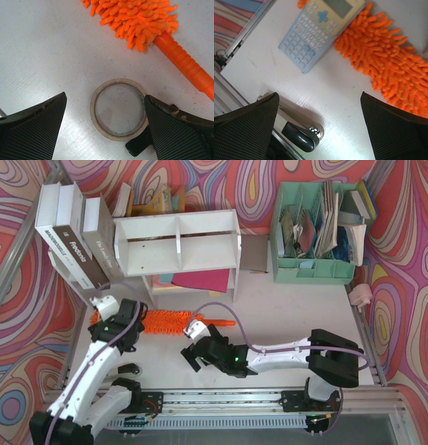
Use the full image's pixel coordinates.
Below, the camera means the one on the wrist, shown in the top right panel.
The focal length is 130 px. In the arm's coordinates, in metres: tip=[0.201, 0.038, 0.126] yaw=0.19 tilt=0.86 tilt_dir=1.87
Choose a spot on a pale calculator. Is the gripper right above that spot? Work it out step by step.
Pale calculator: pixel (321, 30)
Spot straight below the gripper: (326, 87)
Error right in the picture: about -0.007 m
Error up in the picture: about 0.101 m
Picture right, in the arm's axes = (cos(yaw), sin(yaw)) = (cos(0.19), sin(0.19)) = (0.982, 0.189)
Picture up, in the arm's axes = (-sin(yaw), cos(yaw)) = (-0.189, 0.982)
Move = error right * picture right + error up * picture up = -0.007 * (0.982, 0.189) + 0.101 * (-0.189, 0.982) = (-0.026, 0.098) m
New position = tip + move = (0.201, 0.038) + (-0.026, 0.098) = (0.175, 0.136) m
Length of the move = sqrt((-0.026)^2 + 0.098^2) = 0.101 m
Lined up (within 0.02 m)? 0.101 >= 0.02, so no
